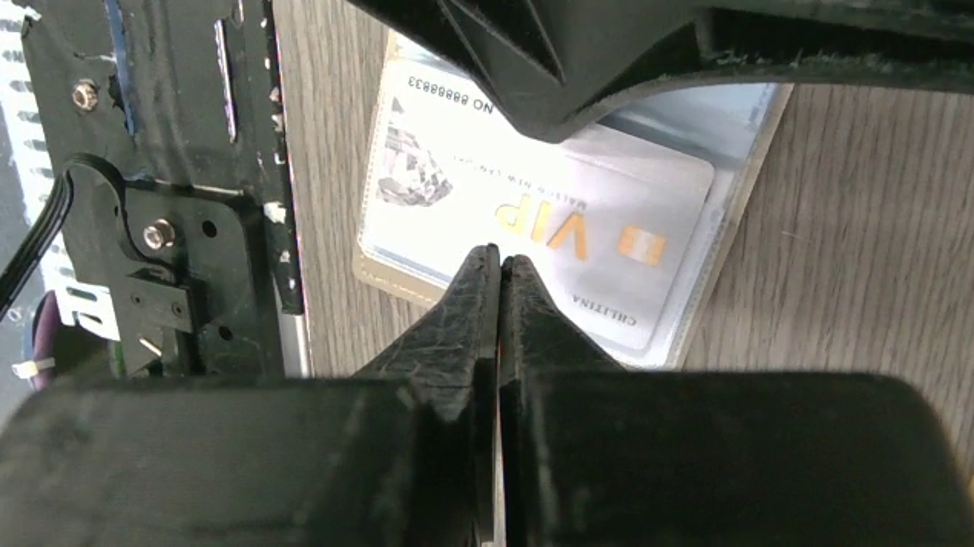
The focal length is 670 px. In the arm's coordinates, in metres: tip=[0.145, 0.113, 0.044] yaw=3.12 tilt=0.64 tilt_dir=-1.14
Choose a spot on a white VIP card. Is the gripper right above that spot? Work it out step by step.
White VIP card: at (586, 203)
Going straight down, the gripper lands at: (537, 222)
Gap right in the image ~ 0.014 m
Gap up in the image ~ 0.007 m
Image right, in the arm's axes = (cos(yaw), sin(yaw)) = (cos(3.12), sin(3.12)) = (-1.000, 0.022)
Image up, in the arm's axes = (-sin(yaw), cos(yaw)) = (-0.022, -1.000)
Move = gap right * image right + gap up * image up = 0.014 * (-1.000, 0.022) + 0.007 * (-0.022, -1.000) = (-0.014, -0.007) m
Target = tip + move = (0.145, 0.113) + (-0.014, -0.007) = (0.131, 0.106) m
Length of the move = sqrt((-0.014)**2 + (-0.007)**2) = 0.016 m
Lined up (within 0.02 m)? 0.016 < 0.02, so yes
